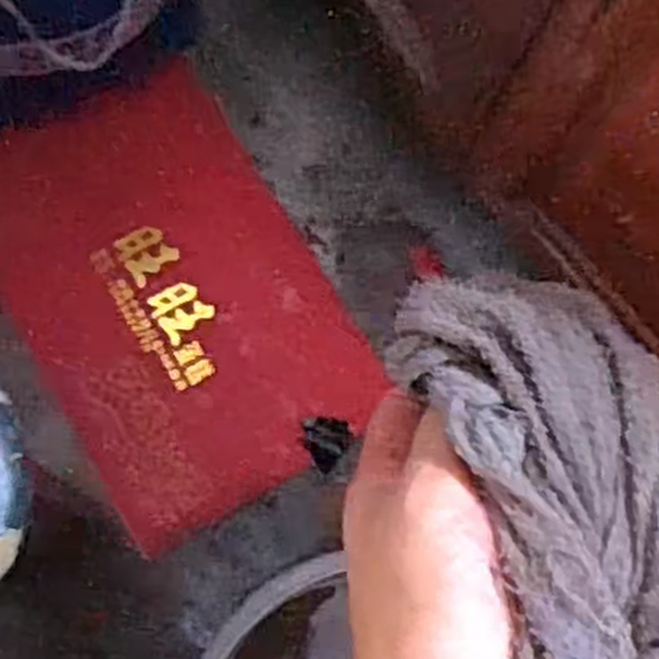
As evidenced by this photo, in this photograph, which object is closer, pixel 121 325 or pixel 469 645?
pixel 469 645

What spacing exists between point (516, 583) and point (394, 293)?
23.62 inches

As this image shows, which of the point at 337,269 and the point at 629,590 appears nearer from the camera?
the point at 629,590

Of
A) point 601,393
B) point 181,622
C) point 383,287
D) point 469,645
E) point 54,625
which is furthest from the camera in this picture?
point 383,287

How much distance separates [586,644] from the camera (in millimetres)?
225

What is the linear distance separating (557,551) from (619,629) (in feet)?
0.07

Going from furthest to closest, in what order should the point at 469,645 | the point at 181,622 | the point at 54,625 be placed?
the point at 181,622, the point at 54,625, the point at 469,645

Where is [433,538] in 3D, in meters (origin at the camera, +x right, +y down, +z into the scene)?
(0.026, 0.053, 0.239)

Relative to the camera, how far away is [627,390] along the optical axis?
0.26 meters

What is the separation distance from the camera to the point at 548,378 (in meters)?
0.25

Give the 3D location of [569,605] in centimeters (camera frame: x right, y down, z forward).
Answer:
(5.7, 6.6, 22.7)

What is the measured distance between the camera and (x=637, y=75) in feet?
1.67

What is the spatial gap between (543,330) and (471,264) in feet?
1.86

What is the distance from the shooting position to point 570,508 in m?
0.25

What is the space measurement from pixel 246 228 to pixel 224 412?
16.9 centimetres

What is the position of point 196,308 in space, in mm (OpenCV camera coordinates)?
(-118, -18, 825)

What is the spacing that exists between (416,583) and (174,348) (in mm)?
590

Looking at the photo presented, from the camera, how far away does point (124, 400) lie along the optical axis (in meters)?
0.81

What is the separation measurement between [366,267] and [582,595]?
61.0cm

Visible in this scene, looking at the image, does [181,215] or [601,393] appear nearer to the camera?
[601,393]

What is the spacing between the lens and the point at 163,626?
740 millimetres

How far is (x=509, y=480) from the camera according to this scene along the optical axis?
0.24 meters

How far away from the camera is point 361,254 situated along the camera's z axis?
32.49 inches
